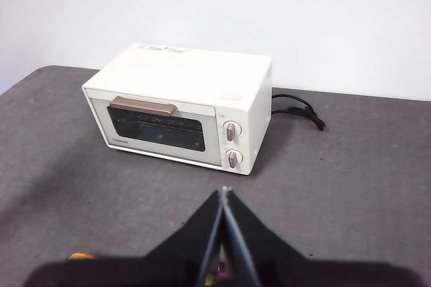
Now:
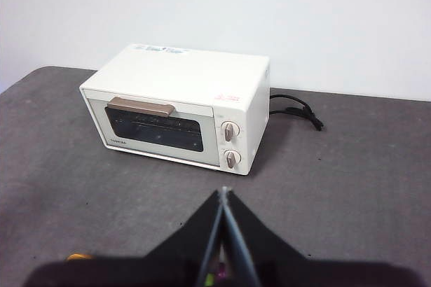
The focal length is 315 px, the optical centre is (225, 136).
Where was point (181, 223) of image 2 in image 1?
[183, 223]
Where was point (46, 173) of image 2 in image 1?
[48, 172]
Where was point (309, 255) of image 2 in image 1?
[310, 255]
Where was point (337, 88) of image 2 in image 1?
[339, 88]
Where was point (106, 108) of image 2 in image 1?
[109, 108]
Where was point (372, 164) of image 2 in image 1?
[374, 164]
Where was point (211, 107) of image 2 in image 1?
[214, 107]
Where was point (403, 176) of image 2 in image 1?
[405, 176]
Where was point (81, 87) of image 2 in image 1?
[84, 87]
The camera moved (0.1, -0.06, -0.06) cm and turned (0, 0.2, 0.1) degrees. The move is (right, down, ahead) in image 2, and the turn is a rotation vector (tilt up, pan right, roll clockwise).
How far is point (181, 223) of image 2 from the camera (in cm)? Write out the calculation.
Same point in image 1: (183, 223)
Lens distortion: small
With the camera's turn undone = (183, 223) rotated by (0, -0.2, -0.1) degrees = (182, 223)
Parallax in x = 182 - 181 = 1 px, too small to triangulate
Depth ≈ 62.5 cm
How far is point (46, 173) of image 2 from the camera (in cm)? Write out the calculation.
Same point in image 1: (48, 172)
Lens distortion: small
With the camera's turn undone = (48, 172) rotated by (0, -0.2, -0.1) degrees = (47, 172)
Parallax in x = 47 - 46 = 1 px, too small to triangulate
Depth ≈ 74.3 cm
